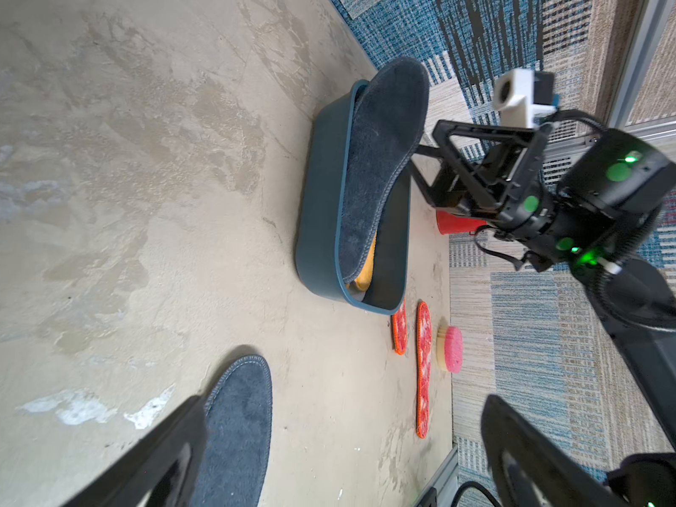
Operator: From the camera's point of view, how much farther is the dark grey insole at 375,175 than pixel 202,129? A rough figure will do.
Robot: 4 inches
Operator: Would you say pixel 570,260 or pixel 336,258 is farther from the camera?
Robot: Pixel 570,260
Operator: How far does pixel 122,36 lie from the point of view of this shot? A rough figure will do.
Robot: 7 inches
Operator: Roughly how far is the dark grey insole at 375,175 from pixel 122,36 in the actual scene? A rough figure will do.
Robot: 9 inches
Operator: Which one is farther, camera-wise: pixel 238,178 or pixel 99,277?
Robot: Pixel 238,178
Operator: At what distance from the camera does pixel 543,117 appear? A rough figure will do.
Robot: 11 inches
Operator: What's the length of the vector from pixel 570,260 to pixel 202,129? A rough figure will do.
Robot: 15 inches
